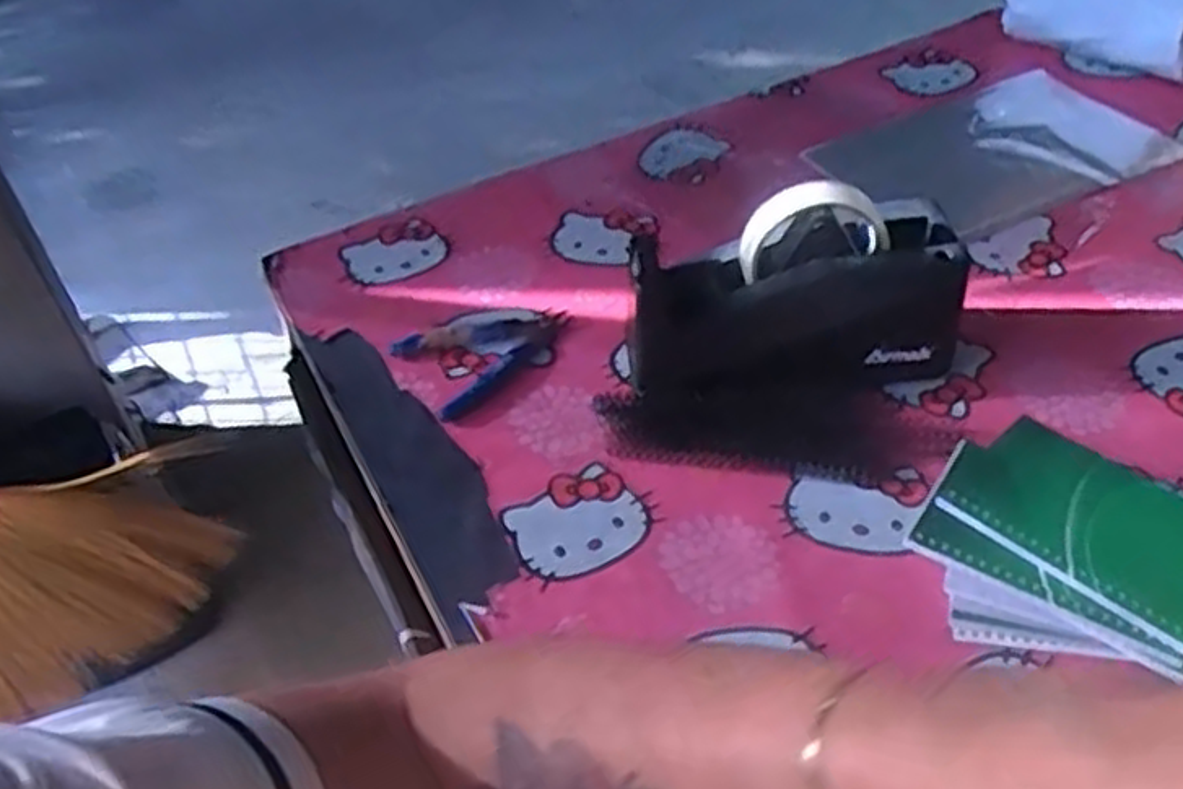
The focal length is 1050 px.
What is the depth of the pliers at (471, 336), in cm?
69.9
